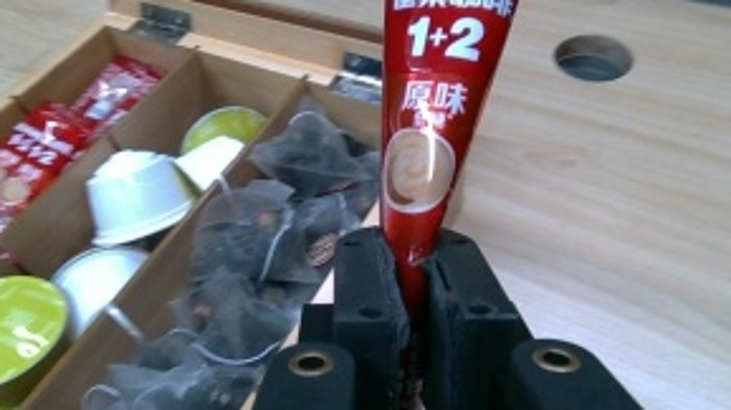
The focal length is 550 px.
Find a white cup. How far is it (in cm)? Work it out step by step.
Position in the image: (142, 198)
Edges: (88, 202), (188, 187)
Size in the image = √((188 − 88)² + (202 − 187)²) = 101 px
Real size ≈ 4.4 cm
Distance from the camera = focal length × real size ÷ size in the image = 550 × 4.4 ÷ 101 = 24.0 cm
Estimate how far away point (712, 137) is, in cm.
31.1
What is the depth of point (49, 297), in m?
0.219
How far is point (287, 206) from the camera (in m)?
0.224
